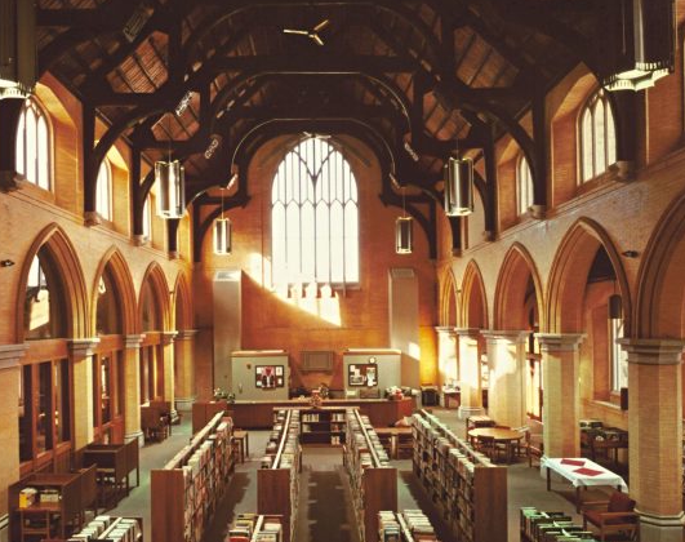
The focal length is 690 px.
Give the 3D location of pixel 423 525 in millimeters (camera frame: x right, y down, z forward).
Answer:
(1010, 3167, 8514)

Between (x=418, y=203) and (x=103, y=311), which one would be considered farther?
(x=418, y=203)

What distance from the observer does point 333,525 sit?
12124 mm

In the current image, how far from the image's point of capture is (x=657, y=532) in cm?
1064

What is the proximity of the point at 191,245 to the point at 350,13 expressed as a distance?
12.1 metres

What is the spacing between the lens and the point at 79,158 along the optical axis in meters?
14.4

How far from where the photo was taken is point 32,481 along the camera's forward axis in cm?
1120

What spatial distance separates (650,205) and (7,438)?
10.8 m

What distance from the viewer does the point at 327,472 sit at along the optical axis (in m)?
16.1

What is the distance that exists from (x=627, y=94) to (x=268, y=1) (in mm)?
6876

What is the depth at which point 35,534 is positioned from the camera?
10.7 metres

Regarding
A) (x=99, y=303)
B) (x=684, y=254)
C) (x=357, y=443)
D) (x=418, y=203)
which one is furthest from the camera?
(x=418, y=203)

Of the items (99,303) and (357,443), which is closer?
(357,443)

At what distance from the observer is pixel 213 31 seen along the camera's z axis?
17.8 metres

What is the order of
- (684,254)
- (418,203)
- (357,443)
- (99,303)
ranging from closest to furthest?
(684,254), (357,443), (99,303), (418,203)

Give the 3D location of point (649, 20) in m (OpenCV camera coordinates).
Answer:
(2.46, -2.01, 5.56)

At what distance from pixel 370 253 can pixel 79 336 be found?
14609mm

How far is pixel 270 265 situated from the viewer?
89.5 ft

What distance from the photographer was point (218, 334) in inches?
1009

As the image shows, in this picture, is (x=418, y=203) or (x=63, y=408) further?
(x=418, y=203)

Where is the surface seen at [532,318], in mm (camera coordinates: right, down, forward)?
(6312, 1569, 22937)

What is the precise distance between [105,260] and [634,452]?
474 inches

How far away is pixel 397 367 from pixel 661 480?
1430 centimetres
